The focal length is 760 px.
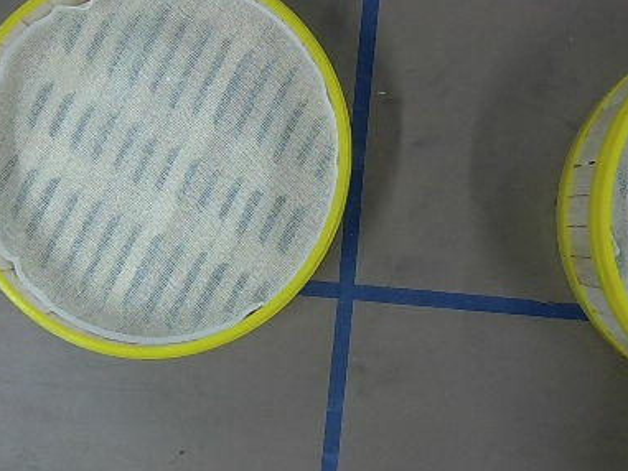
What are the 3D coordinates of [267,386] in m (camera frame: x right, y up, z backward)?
(-0.029, -0.093, -0.474)

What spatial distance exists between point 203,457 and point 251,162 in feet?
0.610

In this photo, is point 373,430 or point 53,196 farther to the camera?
point 373,430

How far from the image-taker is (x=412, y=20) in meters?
0.469

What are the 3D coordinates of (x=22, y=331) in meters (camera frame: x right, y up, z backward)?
(-0.182, -0.060, -0.472)

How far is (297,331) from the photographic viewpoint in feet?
1.552

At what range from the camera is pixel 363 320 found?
473 mm

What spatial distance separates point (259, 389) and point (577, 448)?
0.655 feet

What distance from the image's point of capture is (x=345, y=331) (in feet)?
1.553

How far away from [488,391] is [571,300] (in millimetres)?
76

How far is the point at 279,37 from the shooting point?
428 mm

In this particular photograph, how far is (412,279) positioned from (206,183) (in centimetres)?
13.9

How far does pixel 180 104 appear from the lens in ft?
1.452

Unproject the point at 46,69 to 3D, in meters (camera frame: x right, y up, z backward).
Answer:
(-0.152, 0.094, -0.427)

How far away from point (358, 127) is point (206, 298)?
140mm

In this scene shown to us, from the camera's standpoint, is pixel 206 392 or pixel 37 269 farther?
pixel 206 392

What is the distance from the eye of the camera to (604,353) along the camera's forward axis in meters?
0.477

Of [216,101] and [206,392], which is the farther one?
[206,392]

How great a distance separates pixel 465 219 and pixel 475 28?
0.118 m

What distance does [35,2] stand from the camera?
0.409 meters

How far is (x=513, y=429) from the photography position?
1.560 ft
